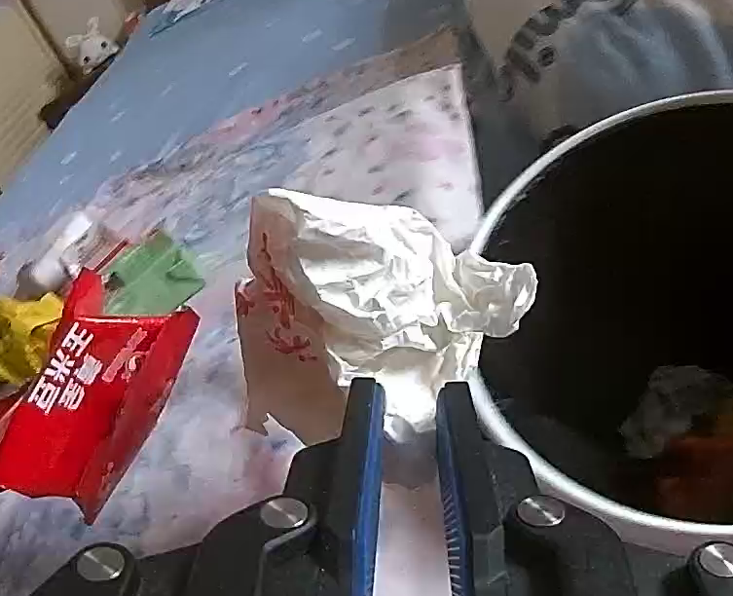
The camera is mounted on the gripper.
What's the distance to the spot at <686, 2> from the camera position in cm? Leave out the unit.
32.8
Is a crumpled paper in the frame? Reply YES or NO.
YES
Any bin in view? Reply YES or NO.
YES
